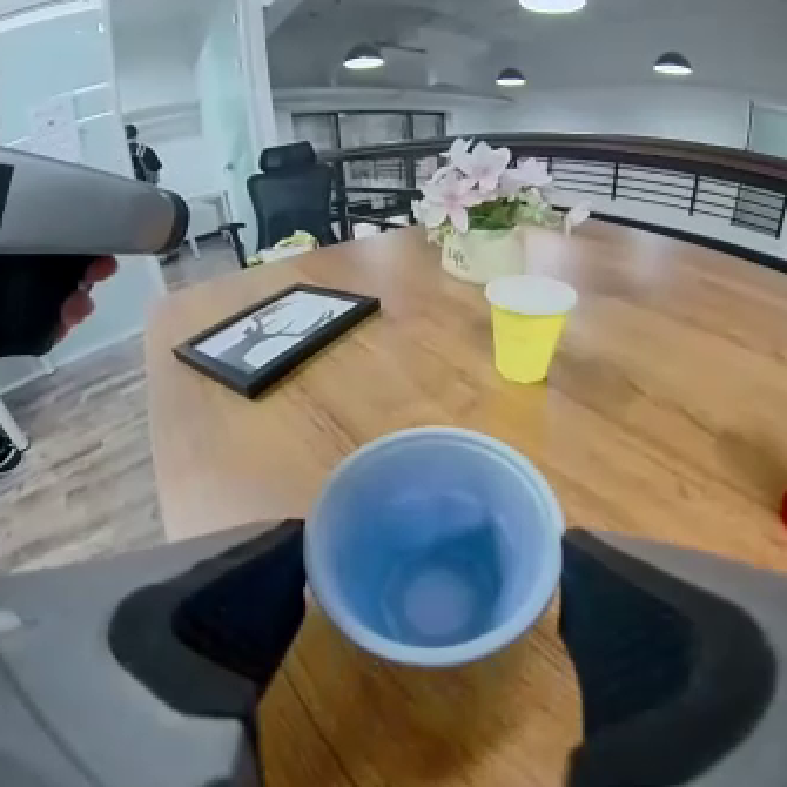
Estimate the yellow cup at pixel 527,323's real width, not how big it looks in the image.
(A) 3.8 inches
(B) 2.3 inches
B

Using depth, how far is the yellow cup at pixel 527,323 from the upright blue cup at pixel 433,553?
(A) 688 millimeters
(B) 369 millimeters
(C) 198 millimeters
C

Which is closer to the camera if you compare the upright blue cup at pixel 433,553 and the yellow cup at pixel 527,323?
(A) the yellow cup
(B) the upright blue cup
B

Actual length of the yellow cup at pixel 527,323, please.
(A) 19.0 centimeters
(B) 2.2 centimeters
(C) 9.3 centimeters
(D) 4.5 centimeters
C

